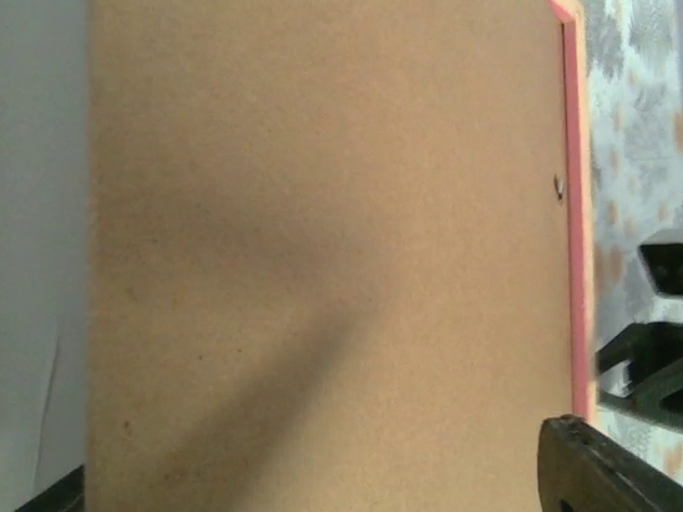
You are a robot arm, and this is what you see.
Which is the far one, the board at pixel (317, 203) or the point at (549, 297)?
The point at (549, 297)
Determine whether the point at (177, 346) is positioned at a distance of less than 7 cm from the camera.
No
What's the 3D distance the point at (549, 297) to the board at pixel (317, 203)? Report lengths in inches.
7.7 in
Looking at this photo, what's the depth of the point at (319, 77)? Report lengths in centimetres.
16.9 cm
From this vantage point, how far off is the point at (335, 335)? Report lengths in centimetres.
17.3 cm
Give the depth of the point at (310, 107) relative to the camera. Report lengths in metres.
0.167 m
